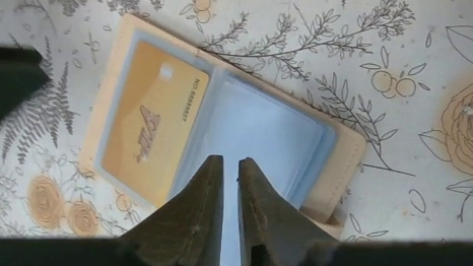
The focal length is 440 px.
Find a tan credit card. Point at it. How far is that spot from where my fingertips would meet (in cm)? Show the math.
Where the fingertips would meet: pixel (230, 167), depth ≈ 14.9 cm
Tan credit card: pixel (166, 83), depth ≈ 24.6 cm
Ahead = object depth - fingertip depth = 24.6 - 14.9 = 9.7 cm
Right of the fingertips ≈ -3.6 cm
Down from the fingertips ≈ -3.5 cm
Total distance = √(ahead² + right² + down²) = √(9.7² + (-3.6)² + (-3.5)²) = 10.9 cm
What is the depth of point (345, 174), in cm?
20.3
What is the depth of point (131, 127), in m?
0.264
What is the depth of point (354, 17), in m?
0.199
